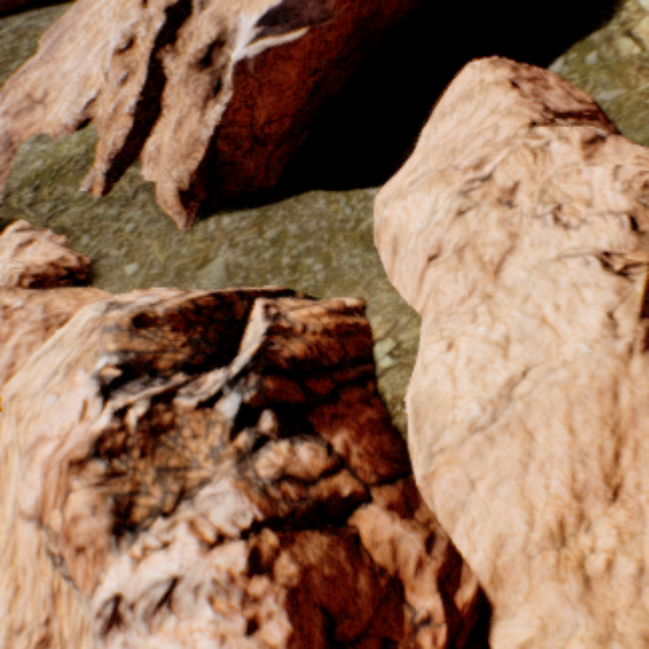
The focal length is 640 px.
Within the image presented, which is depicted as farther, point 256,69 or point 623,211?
point 256,69

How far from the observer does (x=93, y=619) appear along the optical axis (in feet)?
55.3

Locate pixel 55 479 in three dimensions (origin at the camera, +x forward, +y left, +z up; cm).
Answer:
(1767, 661, -367)

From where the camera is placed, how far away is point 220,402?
17.2 metres

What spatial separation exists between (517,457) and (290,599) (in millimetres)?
5799

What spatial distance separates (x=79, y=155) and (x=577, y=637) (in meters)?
33.2

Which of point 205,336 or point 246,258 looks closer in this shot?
point 205,336

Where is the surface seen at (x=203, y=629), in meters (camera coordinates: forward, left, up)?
(13.98, 2.24, -5.79)

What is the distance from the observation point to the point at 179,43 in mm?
34744

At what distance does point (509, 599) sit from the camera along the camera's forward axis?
14.8 m

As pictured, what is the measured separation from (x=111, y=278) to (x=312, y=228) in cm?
1002

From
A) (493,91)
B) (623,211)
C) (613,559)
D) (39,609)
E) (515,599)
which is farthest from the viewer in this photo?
(493,91)

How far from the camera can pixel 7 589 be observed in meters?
20.0

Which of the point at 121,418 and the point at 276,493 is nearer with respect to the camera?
the point at 276,493

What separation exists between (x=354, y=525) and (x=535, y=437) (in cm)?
466

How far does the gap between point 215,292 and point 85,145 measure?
787 inches

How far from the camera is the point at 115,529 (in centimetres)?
1656

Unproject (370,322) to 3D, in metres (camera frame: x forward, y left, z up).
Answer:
(22.05, -1.65, 0.19)

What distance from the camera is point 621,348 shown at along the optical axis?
50.1 feet

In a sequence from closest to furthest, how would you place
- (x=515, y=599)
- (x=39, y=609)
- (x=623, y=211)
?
(x=515, y=599), (x=623, y=211), (x=39, y=609)

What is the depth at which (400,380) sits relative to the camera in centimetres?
1903

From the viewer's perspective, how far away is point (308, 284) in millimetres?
25082

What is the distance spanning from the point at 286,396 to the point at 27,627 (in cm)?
899
